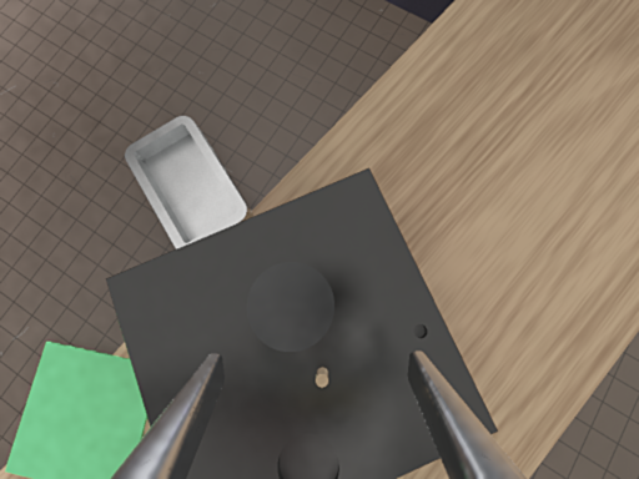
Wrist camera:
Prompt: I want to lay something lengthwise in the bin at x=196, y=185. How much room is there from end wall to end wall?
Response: 7.2 centimeters

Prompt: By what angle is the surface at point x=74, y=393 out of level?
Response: 0 deg

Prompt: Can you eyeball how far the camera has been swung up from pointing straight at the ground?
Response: 10 deg

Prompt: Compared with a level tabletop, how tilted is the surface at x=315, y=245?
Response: 0 deg

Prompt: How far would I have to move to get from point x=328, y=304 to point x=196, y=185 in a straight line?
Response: 12.9 centimeters

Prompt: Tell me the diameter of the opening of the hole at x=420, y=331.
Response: 0.6 centimeters

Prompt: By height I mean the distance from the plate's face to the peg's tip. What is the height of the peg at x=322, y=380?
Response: 1.2 centimeters

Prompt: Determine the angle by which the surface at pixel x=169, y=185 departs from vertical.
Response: 90 deg

